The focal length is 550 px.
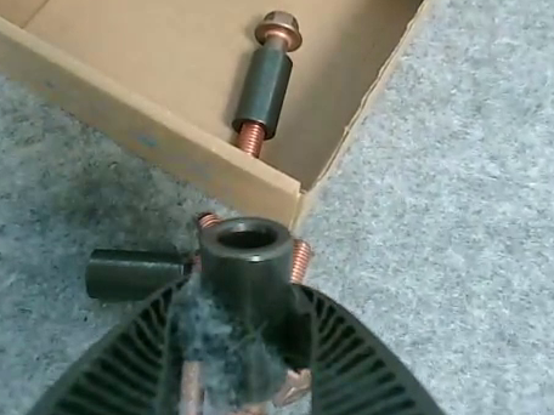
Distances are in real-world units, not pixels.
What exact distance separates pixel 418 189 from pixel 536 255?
0.170ft

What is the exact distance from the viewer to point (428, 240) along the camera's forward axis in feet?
0.71

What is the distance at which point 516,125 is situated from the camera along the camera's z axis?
0.772ft

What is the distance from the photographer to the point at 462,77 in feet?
0.80

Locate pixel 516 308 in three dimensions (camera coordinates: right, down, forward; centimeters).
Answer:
(9.1, 3.9, 21.1)

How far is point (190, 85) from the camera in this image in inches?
9.21

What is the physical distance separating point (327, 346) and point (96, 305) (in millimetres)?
129

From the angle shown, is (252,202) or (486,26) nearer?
(252,202)

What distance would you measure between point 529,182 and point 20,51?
0.665 feet

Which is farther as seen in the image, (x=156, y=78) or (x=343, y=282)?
(x=156, y=78)

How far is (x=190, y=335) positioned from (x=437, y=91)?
17.5 cm

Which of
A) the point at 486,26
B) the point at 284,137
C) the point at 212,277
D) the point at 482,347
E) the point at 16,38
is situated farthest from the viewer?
the point at 486,26

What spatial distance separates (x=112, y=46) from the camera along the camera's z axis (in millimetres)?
238

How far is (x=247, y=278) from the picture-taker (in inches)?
4.13

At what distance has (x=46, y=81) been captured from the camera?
207mm

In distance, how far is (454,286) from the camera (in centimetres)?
21.3

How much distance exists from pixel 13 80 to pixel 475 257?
204 millimetres

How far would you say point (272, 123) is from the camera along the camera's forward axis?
21.6cm

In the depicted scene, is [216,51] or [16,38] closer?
[16,38]

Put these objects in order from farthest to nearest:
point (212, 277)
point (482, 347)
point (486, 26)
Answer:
point (486, 26), point (482, 347), point (212, 277)

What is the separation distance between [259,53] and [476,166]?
0.10 m

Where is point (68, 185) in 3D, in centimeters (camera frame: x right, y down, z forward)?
(-8.4, -0.9, 22.1)

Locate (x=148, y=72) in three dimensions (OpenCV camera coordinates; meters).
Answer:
(-0.055, -0.059, 0.235)
